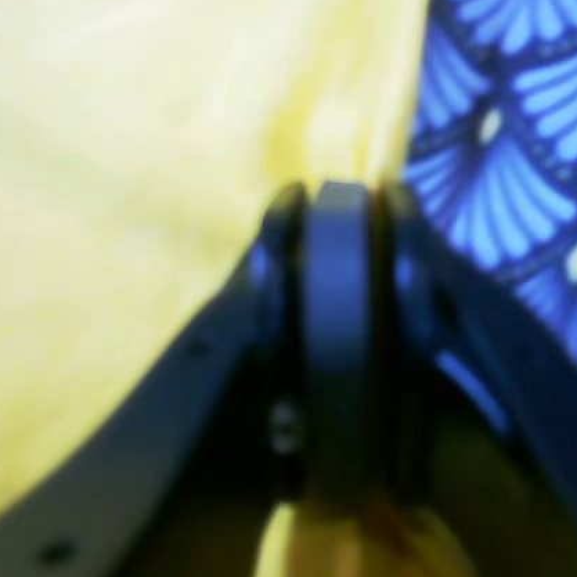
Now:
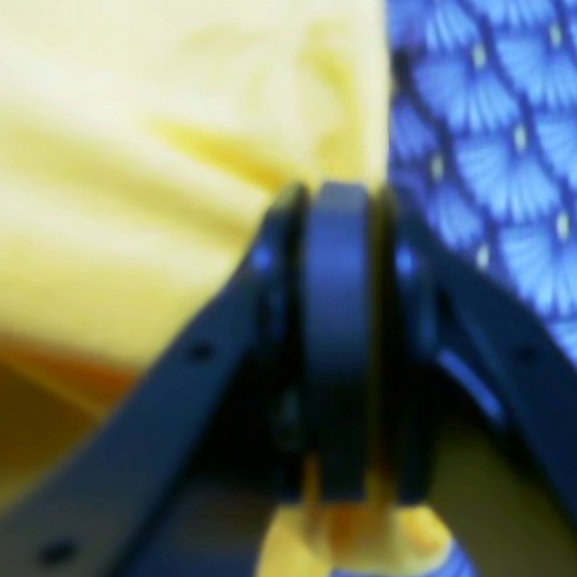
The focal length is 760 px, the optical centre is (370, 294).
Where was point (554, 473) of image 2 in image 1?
on the gripper
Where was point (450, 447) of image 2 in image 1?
on the gripper
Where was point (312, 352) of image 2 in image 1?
on the gripper
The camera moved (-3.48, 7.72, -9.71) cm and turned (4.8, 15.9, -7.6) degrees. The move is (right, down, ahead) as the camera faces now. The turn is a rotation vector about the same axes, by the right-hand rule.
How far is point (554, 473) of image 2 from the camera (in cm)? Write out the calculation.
Same point in image 1: it moves with the camera, so can't triangulate
Depth ≈ 6.6 cm
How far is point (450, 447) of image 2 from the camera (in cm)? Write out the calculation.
Same point in image 1: it moves with the camera, so can't triangulate
Depth ≈ 9.0 cm
